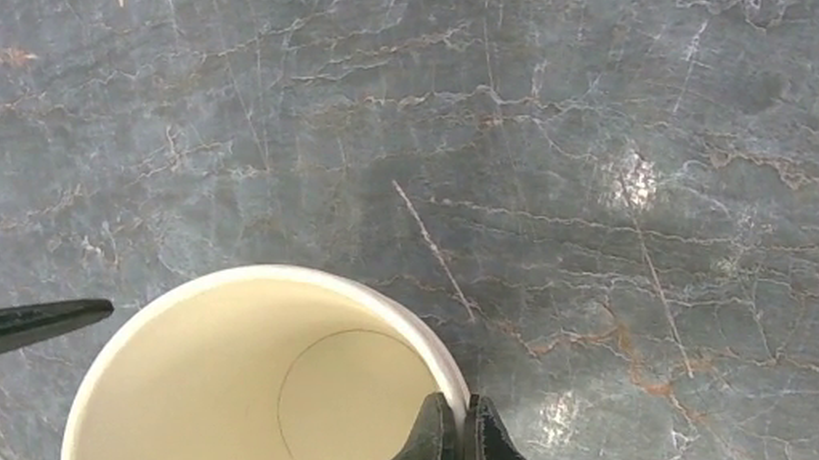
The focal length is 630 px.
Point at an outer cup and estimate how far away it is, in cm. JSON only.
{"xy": [262, 388], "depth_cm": 18.7}
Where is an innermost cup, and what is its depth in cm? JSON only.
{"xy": [355, 388], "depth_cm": 20.3}
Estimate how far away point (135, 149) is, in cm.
35.1
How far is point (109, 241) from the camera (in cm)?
38.0
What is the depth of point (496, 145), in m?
0.24
